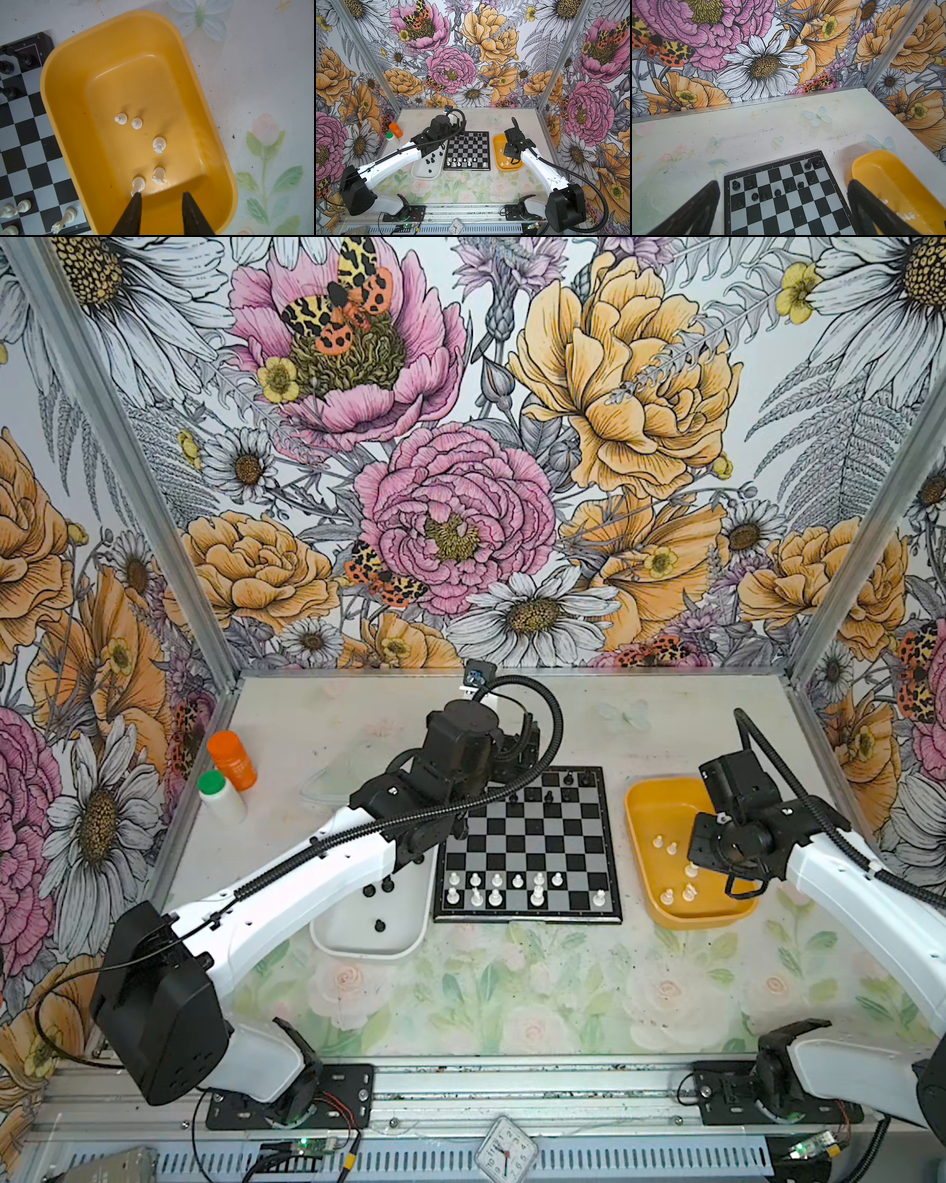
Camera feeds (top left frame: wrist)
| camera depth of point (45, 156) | 20.1 cm |
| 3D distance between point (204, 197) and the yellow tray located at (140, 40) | 21.8 cm |
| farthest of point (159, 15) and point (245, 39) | Point (245, 39) |
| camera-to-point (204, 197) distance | 17.8 cm |
